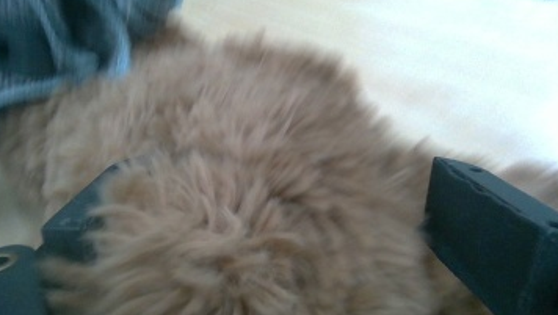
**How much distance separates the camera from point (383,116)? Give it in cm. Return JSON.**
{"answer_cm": 25.9}

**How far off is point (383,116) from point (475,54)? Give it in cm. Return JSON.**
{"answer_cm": 11.6}

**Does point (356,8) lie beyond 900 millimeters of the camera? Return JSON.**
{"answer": false}

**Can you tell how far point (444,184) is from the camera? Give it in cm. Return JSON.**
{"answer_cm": 9.2}

